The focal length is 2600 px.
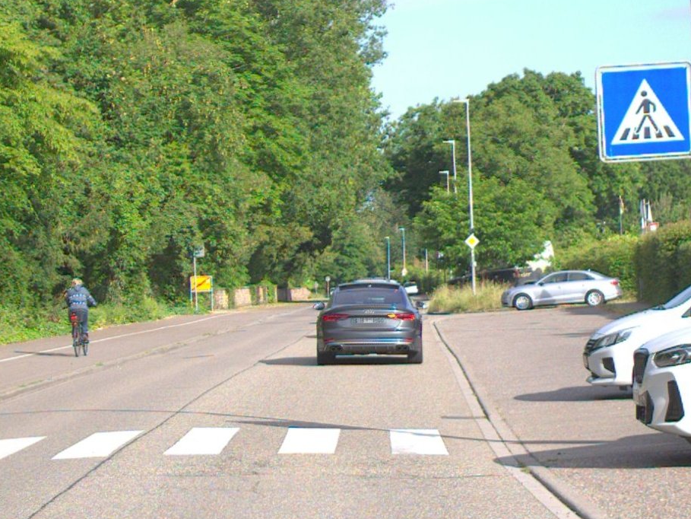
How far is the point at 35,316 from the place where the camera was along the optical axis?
2707 inches

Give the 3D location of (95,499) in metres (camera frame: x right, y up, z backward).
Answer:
(-1.85, -1.76, -19.18)

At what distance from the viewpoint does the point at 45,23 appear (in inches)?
2968

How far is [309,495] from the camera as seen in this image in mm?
19343

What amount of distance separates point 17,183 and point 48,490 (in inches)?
1906

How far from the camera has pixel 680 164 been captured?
2230 cm

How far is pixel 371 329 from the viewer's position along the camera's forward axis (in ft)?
143

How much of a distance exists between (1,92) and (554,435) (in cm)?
3823

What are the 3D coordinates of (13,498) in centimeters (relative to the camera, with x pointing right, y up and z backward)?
(-254, -181, -1980)

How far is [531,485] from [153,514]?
3829mm

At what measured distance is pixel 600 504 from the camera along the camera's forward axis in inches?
719

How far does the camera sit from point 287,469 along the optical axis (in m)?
22.0

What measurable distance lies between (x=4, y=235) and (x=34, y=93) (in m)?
8.94

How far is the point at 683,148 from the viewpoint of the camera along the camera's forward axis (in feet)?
73.1

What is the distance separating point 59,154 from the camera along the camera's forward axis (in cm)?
7129

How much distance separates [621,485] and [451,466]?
3230 millimetres

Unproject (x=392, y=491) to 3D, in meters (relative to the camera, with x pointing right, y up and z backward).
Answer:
(0.36, -1.77, -19.94)

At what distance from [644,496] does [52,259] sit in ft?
195
